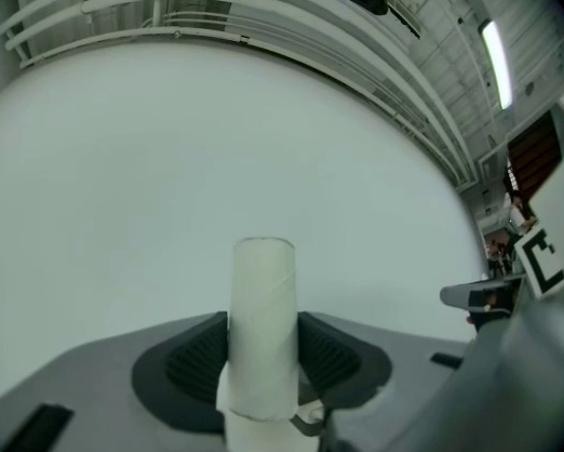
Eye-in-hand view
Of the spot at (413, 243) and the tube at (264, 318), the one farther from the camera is the spot at (413, 243).
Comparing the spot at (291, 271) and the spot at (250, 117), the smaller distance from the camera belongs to the spot at (291, 271).
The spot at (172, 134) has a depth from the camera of 27 cm.
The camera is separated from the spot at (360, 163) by 50 cm.
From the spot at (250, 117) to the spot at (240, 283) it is 44 cm.
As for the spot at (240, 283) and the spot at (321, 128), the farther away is the spot at (321, 128).
